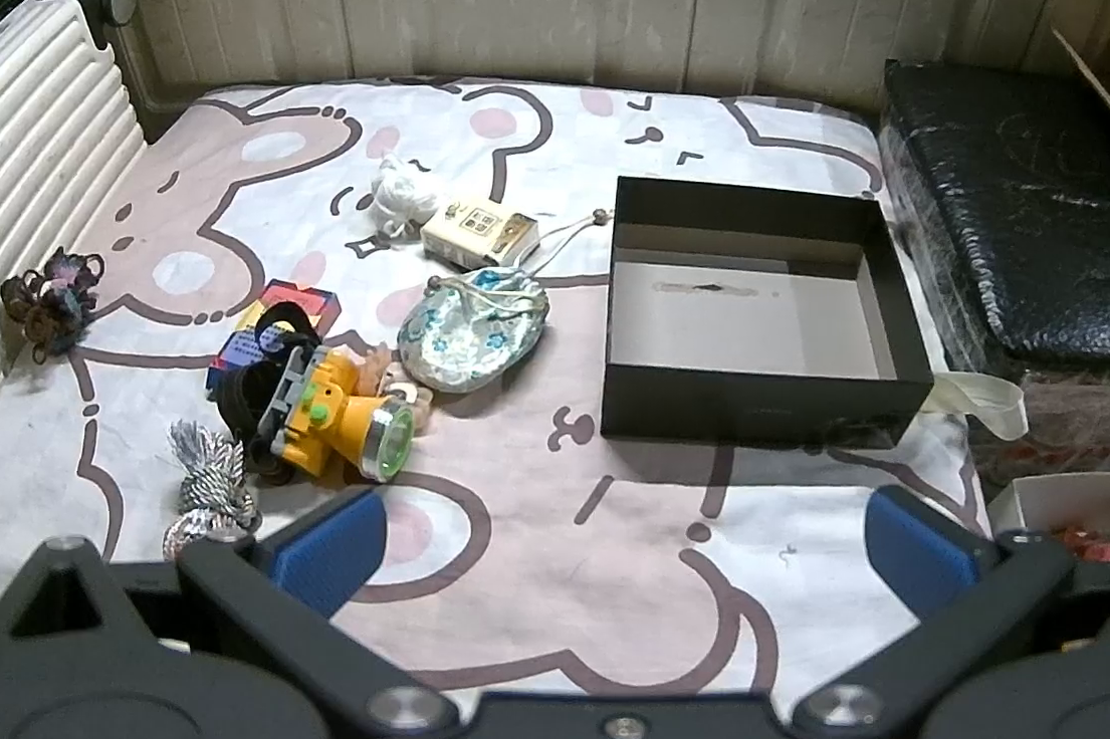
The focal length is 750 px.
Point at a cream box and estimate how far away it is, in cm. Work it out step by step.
Pixel: (481, 230)
Endpoints: (421, 238), (537, 226)
Span in the image = sqrt((537 - 421)**2 + (238 - 226)**2) = 117 px
Actual span ~ 8.0 cm
Distance = focal length * actual span / span in the image = 750 * 8.0 / 117 = 51.3 cm
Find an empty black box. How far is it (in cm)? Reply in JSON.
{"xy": [752, 310], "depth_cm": 48.9}
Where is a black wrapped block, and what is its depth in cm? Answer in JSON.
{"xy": [1049, 235], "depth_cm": 46.5}
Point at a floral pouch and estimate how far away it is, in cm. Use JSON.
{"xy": [471, 335], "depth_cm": 43.1}
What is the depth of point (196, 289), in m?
0.45
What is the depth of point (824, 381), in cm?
37.2
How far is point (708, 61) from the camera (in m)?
0.65
